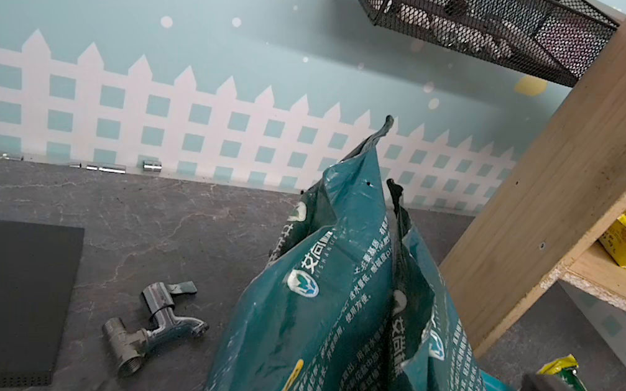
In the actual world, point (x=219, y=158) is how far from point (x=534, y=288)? 0.476 m
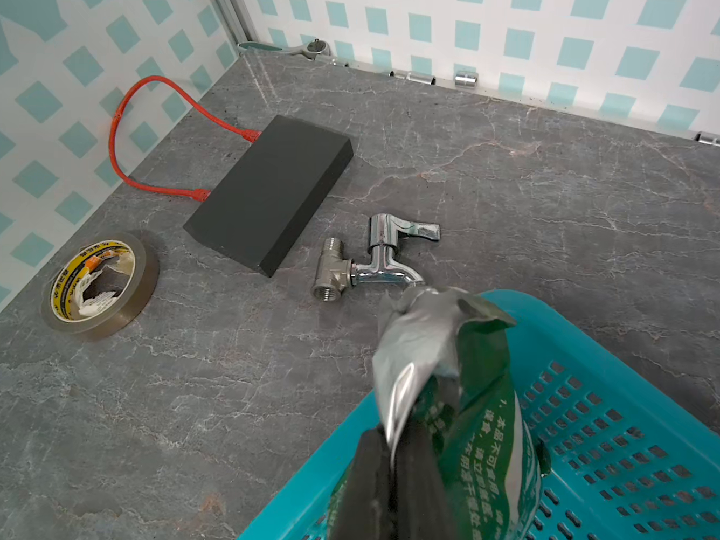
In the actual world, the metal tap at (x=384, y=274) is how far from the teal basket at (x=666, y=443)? 0.209 m
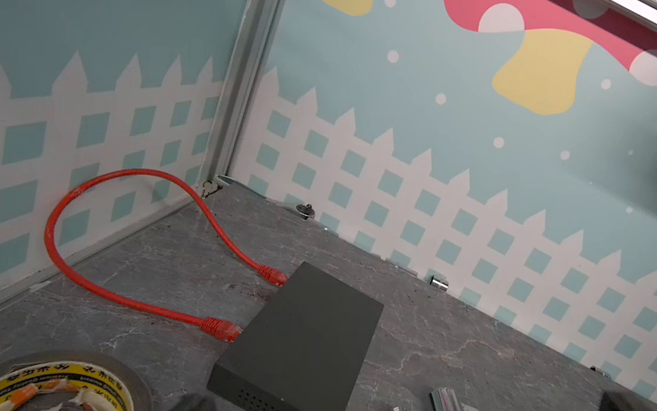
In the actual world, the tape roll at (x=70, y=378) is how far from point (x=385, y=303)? 0.299 m
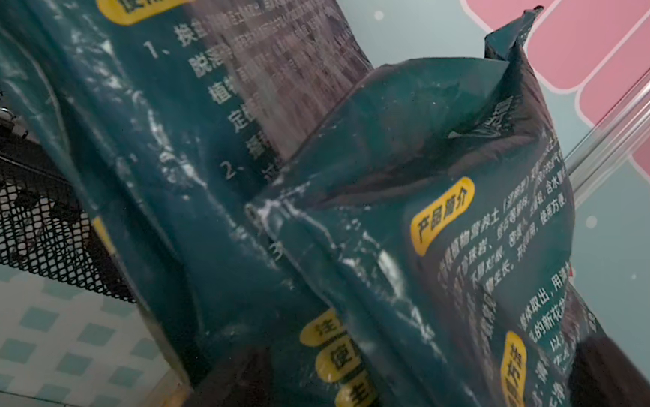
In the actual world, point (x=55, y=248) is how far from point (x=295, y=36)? 0.275 m
